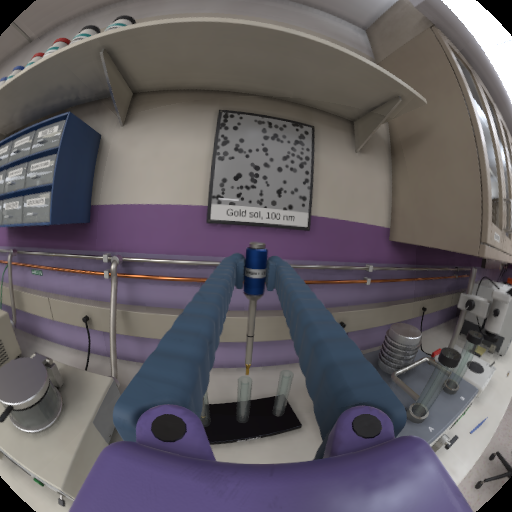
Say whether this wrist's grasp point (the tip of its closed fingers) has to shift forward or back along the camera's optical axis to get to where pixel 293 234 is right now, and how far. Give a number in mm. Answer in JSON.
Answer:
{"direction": "forward", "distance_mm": 249}

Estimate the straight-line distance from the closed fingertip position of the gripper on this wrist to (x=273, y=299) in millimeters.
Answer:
293

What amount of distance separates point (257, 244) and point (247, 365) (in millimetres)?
213

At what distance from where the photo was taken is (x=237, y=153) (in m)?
0.477

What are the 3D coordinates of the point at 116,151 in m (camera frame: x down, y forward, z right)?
(-0.289, 0.419, -0.386)

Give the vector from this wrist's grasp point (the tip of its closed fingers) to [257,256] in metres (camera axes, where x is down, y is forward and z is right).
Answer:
(-0.022, -0.021, 0.003)

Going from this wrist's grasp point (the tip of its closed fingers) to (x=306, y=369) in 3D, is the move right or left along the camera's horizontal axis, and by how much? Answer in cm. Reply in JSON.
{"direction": "right", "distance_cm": 2.9}

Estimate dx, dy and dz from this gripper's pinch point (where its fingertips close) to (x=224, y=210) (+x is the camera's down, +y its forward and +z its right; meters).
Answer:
(-0.137, 0.194, -0.078)

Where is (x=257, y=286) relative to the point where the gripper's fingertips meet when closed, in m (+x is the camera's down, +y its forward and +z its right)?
(0.021, -0.013, 0.003)

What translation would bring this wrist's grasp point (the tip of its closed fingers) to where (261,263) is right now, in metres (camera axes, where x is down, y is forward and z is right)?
(-0.012, -0.018, 0.009)

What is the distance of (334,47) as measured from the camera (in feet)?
0.765

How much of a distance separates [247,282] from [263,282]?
2.3cm

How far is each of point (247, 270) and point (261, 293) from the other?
40mm

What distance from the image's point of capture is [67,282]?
0.442m

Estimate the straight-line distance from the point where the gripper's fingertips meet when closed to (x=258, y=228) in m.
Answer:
0.248

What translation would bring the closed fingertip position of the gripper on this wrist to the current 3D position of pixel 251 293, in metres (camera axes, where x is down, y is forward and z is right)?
(0.031, -0.012, -0.006)

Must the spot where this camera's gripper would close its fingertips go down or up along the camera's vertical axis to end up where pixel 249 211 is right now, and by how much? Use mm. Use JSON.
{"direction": "up", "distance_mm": 136}

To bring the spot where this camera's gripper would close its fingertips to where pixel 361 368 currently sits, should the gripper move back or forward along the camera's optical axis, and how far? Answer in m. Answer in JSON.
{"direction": "back", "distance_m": 0.234}

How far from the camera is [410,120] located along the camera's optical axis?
1.454 feet

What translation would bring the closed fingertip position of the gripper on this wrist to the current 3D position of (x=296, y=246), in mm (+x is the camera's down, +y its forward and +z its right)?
(-49, 257, 114)
